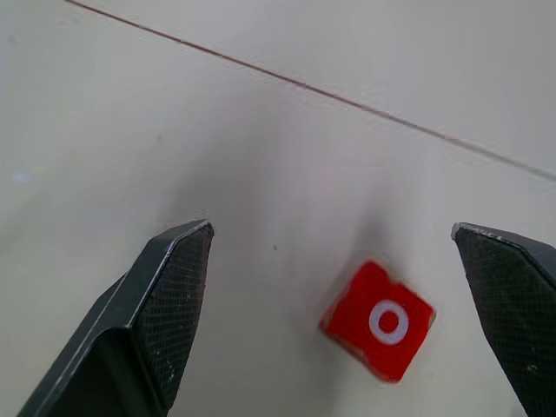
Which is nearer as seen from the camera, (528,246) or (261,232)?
(528,246)

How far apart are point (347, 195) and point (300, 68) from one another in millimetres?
73

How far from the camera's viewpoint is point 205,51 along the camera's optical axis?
0.178 meters

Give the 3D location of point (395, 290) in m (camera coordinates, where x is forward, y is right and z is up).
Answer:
(0.124, 0.044, -0.030)

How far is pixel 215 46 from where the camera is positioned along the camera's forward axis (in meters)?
0.175

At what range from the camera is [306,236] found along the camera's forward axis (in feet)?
0.459

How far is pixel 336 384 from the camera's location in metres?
0.117

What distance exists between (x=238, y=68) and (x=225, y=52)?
10 mm

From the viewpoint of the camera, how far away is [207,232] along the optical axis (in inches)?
3.89

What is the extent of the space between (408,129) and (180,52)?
0.121 m

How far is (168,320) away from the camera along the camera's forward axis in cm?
6.8

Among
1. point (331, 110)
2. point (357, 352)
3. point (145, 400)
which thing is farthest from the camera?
point (331, 110)

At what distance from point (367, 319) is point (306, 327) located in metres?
0.022

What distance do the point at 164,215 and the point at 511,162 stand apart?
16.6cm

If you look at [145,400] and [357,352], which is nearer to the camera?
[145,400]

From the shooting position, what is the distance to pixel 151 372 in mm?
62

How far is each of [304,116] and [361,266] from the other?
0.255 feet

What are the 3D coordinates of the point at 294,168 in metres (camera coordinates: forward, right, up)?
(0.154, 0.009, 0.018)

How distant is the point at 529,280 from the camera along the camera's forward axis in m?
0.069

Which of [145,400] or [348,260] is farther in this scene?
[348,260]

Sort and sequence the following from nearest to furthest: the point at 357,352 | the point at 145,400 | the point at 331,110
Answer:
the point at 145,400
the point at 357,352
the point at 331,110

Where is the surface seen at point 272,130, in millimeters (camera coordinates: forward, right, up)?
(162, -1, 37)

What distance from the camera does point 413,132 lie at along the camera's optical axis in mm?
169
